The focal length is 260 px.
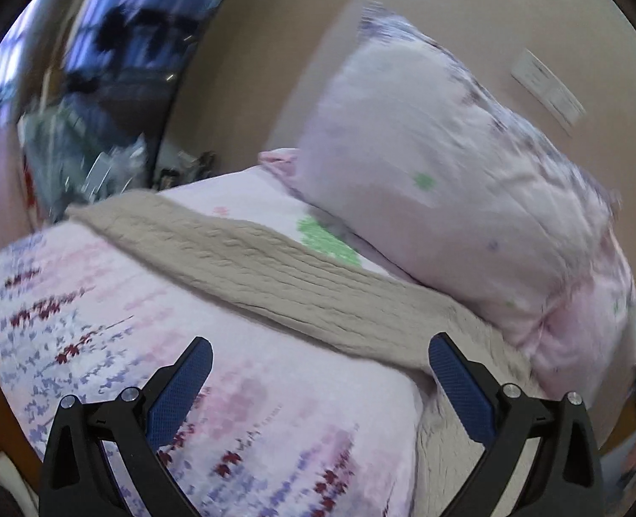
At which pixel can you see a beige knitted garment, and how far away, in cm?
(254, 266), 21.9 cm

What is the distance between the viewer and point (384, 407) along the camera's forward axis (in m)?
0.18

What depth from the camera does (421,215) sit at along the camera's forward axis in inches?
12.43

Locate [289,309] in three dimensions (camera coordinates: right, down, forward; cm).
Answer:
(-2.3, 4.0, 20.2)

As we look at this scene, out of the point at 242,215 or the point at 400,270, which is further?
the point at 400,270

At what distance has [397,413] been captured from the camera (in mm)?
179

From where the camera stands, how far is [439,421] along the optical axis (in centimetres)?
18.4

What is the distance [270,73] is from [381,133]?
1.095ft

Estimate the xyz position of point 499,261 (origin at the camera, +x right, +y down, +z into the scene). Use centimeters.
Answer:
(26.2, 0.3, 31.3)

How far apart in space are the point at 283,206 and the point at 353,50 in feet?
1.11

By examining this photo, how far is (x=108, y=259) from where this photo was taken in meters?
0.15

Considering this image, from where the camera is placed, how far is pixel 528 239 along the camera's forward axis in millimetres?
286

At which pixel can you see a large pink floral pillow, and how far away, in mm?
[449,190], 295 mm

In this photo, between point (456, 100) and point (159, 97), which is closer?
point (456, 100)

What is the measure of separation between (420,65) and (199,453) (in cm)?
45.0

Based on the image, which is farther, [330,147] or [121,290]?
[330,147]

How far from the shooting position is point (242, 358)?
0.16 m

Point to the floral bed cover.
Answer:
(194,410)

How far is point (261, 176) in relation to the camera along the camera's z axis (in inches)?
15.08

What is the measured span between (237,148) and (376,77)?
368 mm
